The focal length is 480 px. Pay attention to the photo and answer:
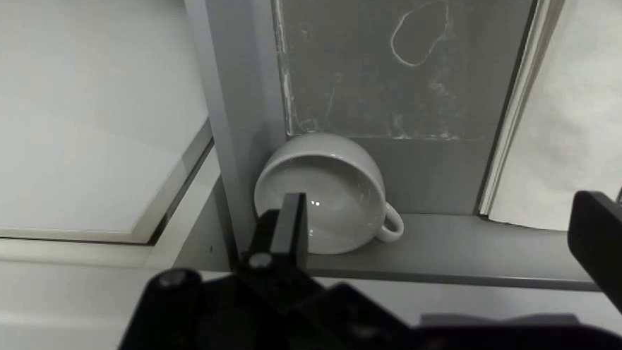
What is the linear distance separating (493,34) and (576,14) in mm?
53

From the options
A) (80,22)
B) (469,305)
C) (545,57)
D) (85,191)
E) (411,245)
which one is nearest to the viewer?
(469,305)

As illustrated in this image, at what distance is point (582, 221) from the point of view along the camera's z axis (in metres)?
0.15

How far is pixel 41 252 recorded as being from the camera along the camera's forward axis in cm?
29.0

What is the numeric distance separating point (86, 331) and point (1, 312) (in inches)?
1.68

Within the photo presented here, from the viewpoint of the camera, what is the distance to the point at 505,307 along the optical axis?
219 millimetres

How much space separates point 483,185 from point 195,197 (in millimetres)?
224

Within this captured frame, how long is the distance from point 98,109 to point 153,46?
0.468 ft

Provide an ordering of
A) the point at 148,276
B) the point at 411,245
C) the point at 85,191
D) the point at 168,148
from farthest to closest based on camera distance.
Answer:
the point at 411,245
the point at 168,148
the point at 85,191
the point at 148,276

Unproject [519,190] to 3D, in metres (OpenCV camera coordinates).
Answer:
(0.161, 0.012, 0.365)

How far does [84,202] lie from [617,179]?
372 mm

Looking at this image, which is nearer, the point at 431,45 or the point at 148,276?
the point at 148,276

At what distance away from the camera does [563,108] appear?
1.045ft

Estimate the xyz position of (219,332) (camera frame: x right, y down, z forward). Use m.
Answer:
(-0.020, 0.034, 0.108)

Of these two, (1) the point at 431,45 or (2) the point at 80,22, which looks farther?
(2) the point at 80,22

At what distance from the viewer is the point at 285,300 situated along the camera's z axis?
10.2 cm

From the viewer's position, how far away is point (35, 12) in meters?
0.67

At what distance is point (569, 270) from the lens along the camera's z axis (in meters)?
0.35

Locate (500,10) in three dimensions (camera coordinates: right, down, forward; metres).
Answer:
(0.125, -0.108, 0.305)

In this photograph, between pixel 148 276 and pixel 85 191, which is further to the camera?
pixel 85 191

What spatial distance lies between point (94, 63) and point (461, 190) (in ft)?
1.26

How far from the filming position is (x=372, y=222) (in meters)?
0.36

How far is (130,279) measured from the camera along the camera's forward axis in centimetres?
24.8
